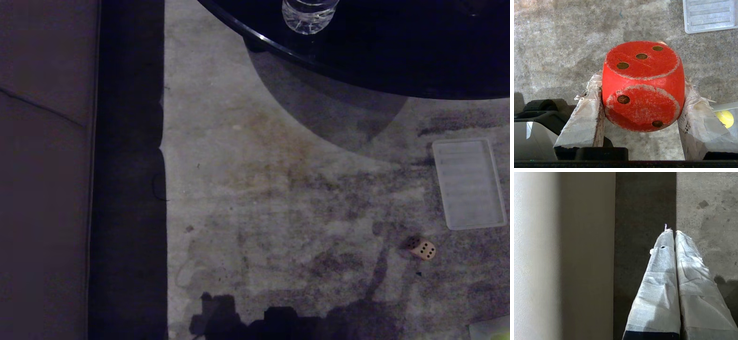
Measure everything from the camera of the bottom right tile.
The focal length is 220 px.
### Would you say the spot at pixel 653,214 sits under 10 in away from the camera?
No

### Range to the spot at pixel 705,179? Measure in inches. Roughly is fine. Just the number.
22

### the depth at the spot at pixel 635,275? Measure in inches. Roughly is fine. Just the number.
23

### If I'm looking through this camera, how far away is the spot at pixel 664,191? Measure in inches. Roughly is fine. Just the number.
22

